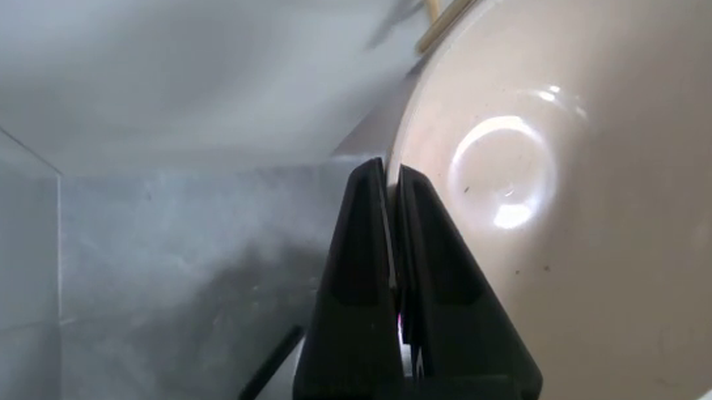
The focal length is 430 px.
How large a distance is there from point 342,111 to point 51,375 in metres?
0.597

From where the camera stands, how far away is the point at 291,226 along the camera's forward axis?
82.7cm

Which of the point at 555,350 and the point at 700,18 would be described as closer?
the point at 700,18

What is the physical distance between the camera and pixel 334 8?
292 millimetres

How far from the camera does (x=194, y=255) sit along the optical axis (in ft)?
2.507

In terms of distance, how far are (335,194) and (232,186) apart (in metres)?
0.203

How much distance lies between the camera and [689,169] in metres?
0.154

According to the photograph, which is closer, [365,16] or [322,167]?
[365,16]

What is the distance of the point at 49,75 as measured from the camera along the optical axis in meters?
0.330

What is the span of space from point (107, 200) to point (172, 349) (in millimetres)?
280

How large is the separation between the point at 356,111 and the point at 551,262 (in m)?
0.373

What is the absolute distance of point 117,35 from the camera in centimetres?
28.9

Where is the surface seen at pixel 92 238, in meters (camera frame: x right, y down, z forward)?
(-0.445, 0.065, 0.717)

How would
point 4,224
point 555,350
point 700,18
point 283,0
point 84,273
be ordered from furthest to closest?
point 84,273 → point 4,224 → point 283,0 → point 555,350 → point 700,18

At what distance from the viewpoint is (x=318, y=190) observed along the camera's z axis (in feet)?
2.806

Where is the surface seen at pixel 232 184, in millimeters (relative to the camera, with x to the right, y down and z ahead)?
(-232, -29, 804)

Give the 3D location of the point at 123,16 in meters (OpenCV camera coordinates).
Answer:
(-0.147, -0.116, 0.267)

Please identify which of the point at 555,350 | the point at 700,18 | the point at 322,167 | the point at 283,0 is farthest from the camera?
the point at 322,167

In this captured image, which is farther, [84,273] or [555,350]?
[84,273]

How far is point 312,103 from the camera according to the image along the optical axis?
47.1cm

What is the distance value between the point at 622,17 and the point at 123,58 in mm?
324

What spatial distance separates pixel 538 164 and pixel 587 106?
1.11 inches

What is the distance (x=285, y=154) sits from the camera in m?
0.670
